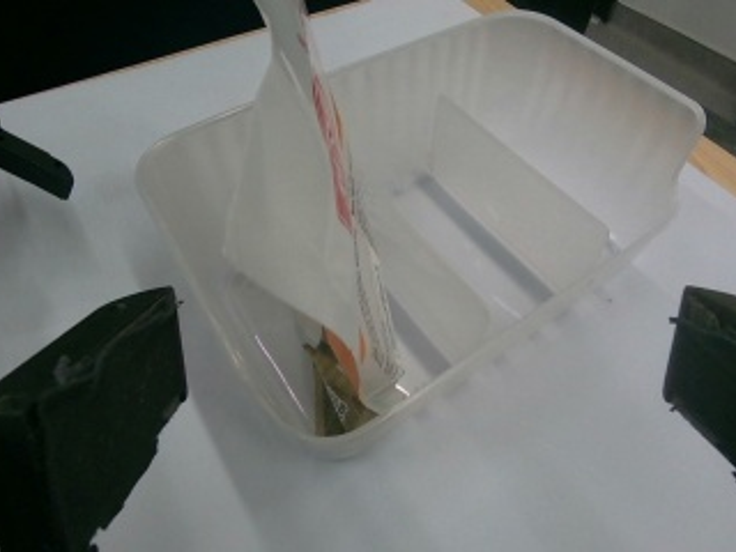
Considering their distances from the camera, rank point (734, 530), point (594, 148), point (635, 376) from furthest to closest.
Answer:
point (594, 148) → point (635, 376) → point (734, 530)

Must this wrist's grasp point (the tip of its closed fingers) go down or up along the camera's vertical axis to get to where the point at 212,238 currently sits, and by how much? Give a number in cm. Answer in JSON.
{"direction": "up", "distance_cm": 2.6}

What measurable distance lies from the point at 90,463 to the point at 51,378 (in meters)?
0.01

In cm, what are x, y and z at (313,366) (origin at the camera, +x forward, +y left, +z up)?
(24.8, 2.6, -4.5)

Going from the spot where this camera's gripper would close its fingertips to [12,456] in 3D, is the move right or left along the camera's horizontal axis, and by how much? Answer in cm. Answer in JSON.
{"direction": "left", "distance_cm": 5.2}

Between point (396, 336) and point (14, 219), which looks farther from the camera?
point (14, 219)

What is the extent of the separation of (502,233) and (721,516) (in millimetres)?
170

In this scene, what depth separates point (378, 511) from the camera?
21.5 centimetres

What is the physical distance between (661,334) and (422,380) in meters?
0.13

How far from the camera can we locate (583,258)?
0.25 meters

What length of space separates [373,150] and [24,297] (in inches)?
8.35

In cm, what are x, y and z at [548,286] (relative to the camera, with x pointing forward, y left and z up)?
(27.8, -10.2, -0.6)

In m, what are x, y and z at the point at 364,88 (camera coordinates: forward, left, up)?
(0.258, 0.002, 0.097)

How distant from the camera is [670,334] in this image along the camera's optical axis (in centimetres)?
26.0

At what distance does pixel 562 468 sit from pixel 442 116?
0.20 meters

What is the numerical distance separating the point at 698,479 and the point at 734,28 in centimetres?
154.8

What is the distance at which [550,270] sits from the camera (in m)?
0.27

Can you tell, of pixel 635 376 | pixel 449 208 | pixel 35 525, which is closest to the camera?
pixel 35 525

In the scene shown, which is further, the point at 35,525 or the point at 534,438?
the point at 534,438

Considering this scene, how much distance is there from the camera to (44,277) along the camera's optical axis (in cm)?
28.8

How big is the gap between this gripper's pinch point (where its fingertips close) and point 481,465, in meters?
0.14

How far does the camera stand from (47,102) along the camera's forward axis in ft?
1.25

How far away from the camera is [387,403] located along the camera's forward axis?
0.19 metres

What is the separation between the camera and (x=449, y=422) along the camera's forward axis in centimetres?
23.6

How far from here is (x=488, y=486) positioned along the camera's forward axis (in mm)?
219

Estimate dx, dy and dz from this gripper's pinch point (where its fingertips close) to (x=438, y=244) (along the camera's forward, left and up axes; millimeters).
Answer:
(185, -30, 25)
